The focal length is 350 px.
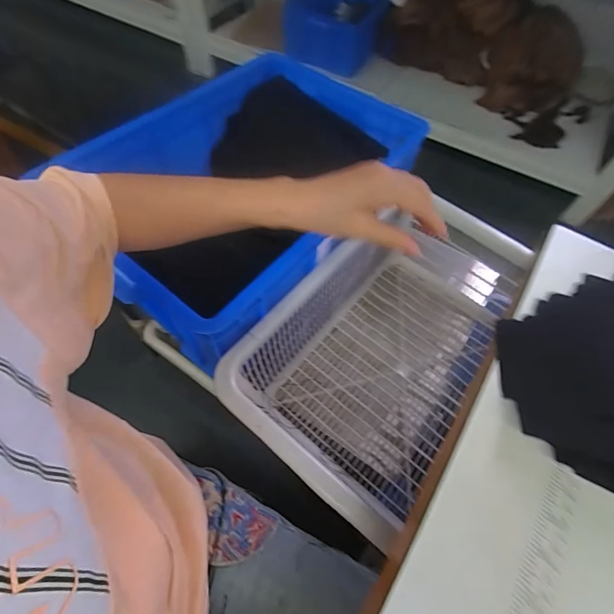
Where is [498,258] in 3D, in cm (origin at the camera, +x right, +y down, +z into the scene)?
(30.3, -7.7, 56.1)

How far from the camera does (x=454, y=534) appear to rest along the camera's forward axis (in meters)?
0.245

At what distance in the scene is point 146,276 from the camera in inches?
15.72

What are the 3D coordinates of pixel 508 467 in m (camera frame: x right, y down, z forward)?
(0.153, 0.122, 0.269)

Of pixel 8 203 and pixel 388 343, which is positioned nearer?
pixel 8 203

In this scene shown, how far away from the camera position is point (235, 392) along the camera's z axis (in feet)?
1.274

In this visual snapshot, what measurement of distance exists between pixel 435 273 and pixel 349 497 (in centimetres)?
44.1

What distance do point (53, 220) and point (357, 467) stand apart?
44.8 cm

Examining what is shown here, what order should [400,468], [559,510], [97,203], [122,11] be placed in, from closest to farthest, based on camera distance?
[559,510] < [97,203] < [400,468] < [122,11]

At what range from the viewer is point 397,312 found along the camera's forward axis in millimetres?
622

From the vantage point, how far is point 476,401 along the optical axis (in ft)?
0.963

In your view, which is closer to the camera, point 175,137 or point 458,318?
point 175,137

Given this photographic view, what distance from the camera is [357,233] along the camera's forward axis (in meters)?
0.295

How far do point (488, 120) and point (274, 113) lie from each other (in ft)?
3.721

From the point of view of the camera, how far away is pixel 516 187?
5.007 feet

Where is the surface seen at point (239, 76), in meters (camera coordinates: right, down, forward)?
(-0.121, -0.413, 0.634)

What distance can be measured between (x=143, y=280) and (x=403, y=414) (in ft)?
1.337

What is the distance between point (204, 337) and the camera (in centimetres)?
38.7

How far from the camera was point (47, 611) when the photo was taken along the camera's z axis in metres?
0.155

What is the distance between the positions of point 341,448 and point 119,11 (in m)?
2.497

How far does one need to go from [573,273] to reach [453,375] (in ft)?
0.837

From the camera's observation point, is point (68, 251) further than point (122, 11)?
No

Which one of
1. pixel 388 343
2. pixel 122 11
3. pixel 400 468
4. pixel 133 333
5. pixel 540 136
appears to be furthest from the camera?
pixel 122 11
